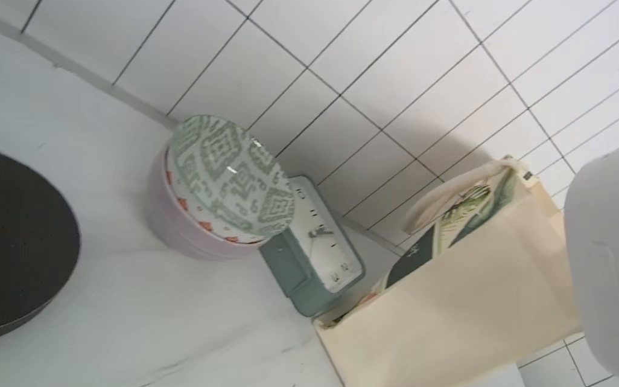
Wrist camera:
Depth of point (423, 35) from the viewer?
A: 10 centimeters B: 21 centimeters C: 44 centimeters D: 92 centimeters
C
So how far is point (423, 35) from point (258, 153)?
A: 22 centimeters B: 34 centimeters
A
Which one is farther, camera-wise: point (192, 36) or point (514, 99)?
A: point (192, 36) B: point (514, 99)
B
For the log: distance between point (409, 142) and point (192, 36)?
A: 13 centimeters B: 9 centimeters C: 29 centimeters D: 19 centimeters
C
